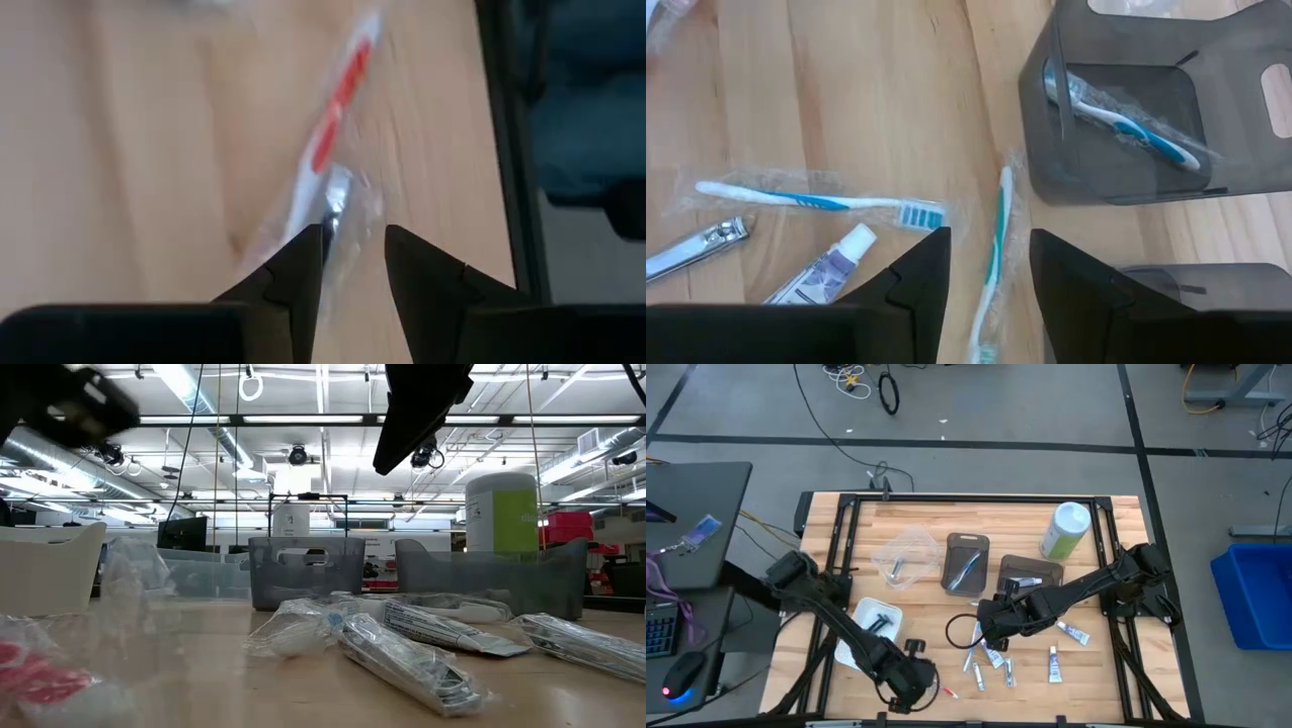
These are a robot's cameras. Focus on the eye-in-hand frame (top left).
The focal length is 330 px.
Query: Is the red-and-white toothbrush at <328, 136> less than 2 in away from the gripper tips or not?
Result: no
